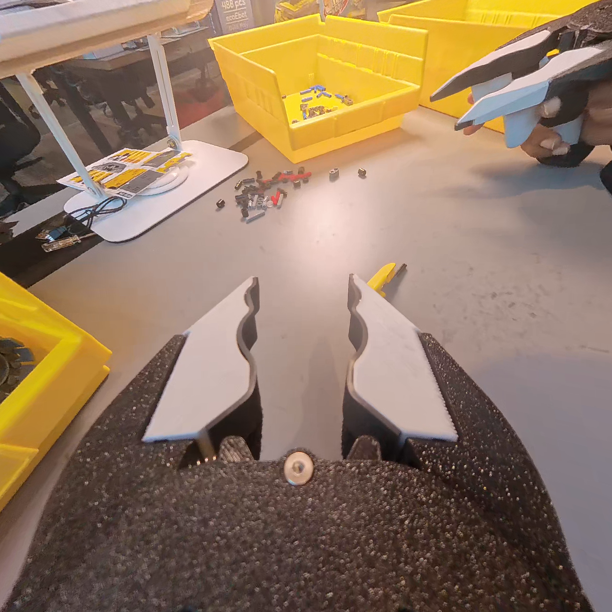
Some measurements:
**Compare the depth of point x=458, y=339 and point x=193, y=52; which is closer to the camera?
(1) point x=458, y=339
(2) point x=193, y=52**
(1) point x=458, y=339

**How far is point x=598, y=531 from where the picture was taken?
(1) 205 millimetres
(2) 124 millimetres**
(2) 124 millimetres

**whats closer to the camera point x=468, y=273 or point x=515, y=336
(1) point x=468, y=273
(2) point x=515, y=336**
(2) point x=515, y=336

